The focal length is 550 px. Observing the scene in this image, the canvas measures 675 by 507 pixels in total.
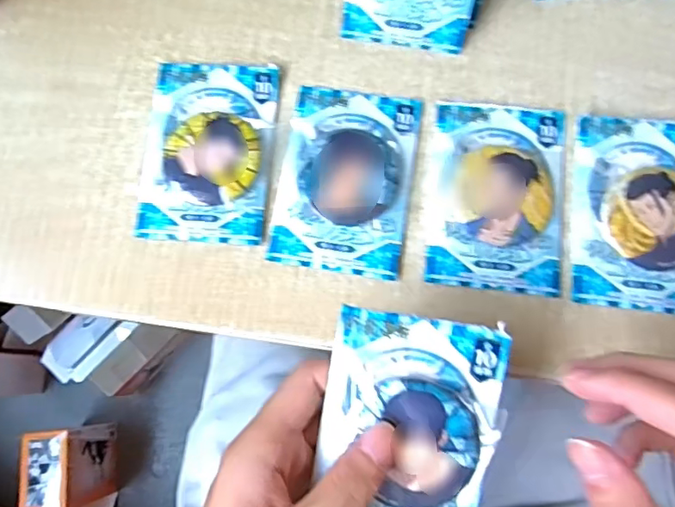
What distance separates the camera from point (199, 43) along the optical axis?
0.32 m

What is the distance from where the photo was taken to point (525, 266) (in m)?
0.29

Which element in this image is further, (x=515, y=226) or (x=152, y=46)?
(x=152, y=46)

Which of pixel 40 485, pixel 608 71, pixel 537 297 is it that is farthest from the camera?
pixel 40 485

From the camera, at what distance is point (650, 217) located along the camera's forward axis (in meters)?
0.29

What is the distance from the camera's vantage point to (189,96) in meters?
0.31

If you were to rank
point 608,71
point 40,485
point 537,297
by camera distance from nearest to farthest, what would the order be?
point 537,297 < point 608,71 < point 40,485

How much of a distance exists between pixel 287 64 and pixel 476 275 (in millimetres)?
160

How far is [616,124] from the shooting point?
0.994ft

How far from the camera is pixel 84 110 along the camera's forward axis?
12.32 inches

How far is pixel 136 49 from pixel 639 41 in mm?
290

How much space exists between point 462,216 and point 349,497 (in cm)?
15.2

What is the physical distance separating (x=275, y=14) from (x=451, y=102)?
0.12 metres

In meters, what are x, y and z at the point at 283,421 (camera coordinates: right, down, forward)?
(-0.022, 0.068, 0.221)

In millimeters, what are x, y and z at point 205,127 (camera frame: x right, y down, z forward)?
(-74, -70, 303)

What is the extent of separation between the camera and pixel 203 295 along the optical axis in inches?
11.38

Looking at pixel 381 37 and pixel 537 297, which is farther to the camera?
pixel 381 37

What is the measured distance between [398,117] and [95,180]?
0.570 feet

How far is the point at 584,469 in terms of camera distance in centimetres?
19.4

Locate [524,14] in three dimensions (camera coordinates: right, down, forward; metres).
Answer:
(0.109, -0.140, 0.327)

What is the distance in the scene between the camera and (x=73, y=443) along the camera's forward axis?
0.86m

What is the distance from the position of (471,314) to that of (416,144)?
0.10 metres
